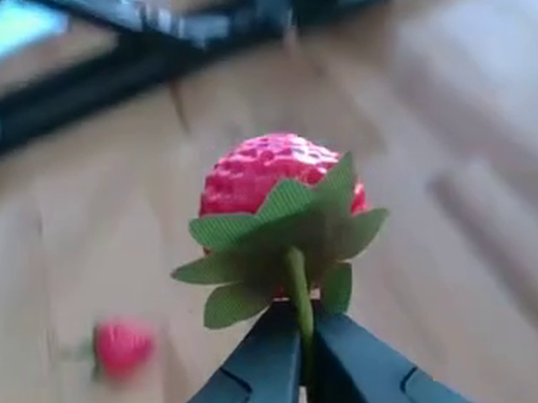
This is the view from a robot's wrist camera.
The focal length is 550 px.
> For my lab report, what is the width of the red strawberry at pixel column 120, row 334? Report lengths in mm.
Approximately 35 mm
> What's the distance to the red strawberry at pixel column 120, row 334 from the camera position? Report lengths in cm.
Approximately 32.2 cm
